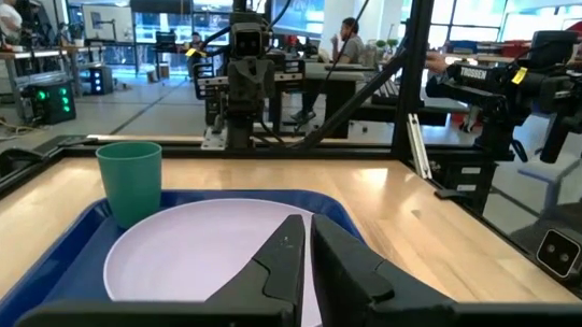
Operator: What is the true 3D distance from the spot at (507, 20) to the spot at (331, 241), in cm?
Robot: 566.9
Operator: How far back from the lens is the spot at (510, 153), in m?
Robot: 0.823
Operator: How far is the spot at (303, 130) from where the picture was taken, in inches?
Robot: 34.9
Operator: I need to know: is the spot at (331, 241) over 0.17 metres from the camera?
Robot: No
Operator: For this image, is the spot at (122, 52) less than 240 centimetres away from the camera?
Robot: No
